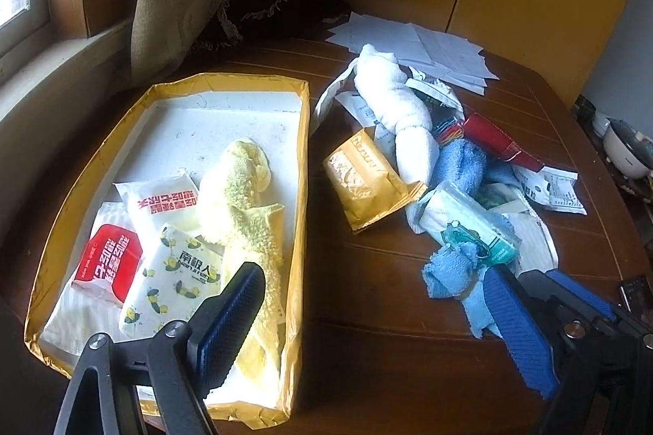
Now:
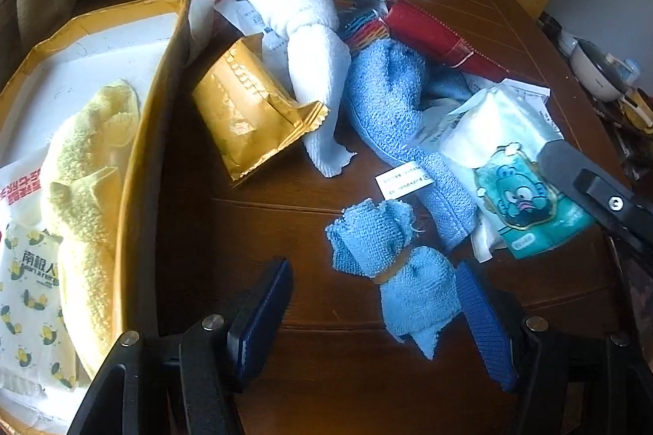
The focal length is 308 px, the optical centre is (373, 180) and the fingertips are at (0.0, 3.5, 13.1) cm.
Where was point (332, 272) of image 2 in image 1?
[423, 297]
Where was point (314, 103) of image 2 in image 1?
[416, 182]
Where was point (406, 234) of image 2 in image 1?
[474, 262]
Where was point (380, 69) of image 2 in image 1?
[456, 162]
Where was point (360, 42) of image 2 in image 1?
[443, 140]
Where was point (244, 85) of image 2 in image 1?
[368, 163]
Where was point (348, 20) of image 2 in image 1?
[437, 123]
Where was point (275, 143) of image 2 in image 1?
[387, 207]
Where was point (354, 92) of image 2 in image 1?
[438, 176]
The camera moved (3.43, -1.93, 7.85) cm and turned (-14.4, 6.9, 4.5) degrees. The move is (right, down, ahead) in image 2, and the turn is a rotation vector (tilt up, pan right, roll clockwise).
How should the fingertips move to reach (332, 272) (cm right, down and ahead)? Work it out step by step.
In image 1: (423, 297)
Lens distortion: too large to triangulate
Depth by eye ≈ 15.4 cm
Right of the camera ≈ -2.1 cm
Down from the camera ≈ 4.8 cm
From the fingertips = (right, down, depth) − fingertips = (-2.1, 4.8, 15.4) − (0.0, 3.5, 13.1) = (-2.1, 1.3, 2.3) cm
Between the fingers? no
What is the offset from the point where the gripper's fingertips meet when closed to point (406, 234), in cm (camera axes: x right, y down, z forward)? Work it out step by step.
In image 1: (474, 262)
Lens distortion: too large to triangulate
Depth by eye ≈ 14.0 cm
Right of the camera = (x − centre x) × depth / focal length = (406 − 373) × 14.0 / 308 = 1.5 cm
Down from the camera = (y − centre y) × depth / focal length = (234 − 180) × 14.0 / 308 = 2.5 cm
From the fingertips = (right, down, depth) − fingertips = (1.5, 2.5, 14.0) − (0.0, 3.5, 13.1) = (1.5, -1.0, 0.9) cm
Between the fingers? maybe
